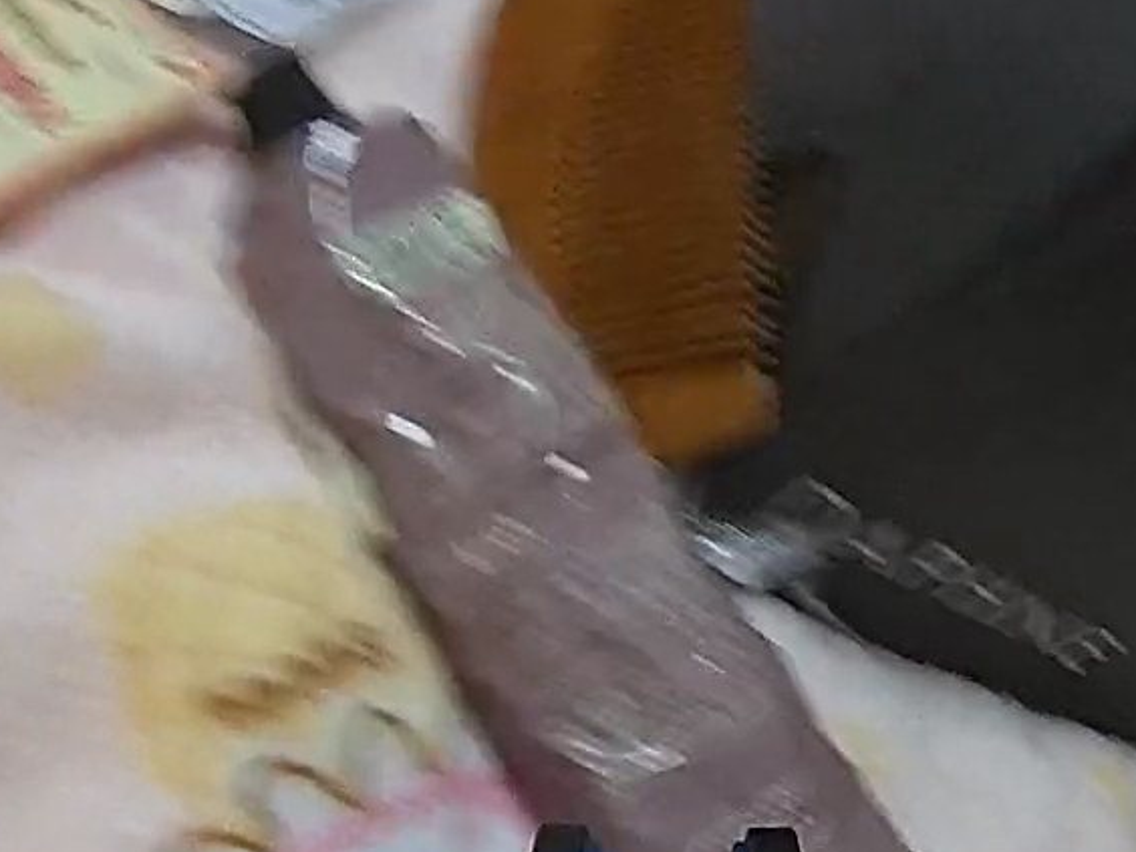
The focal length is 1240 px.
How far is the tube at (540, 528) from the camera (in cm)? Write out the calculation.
Real size: about 3.3 cm
Edge pixels: (418, 610), (650, 457)
Size in the image = sqrt((650 - 418)^2 + (610 - 457)^2) = 278 px
Depth = focal length * real size / size in the image = 1240 * 3.3 / 278 = 14.7 cm
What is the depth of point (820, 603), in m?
0.189
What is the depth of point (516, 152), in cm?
17.7
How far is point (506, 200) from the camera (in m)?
0.173
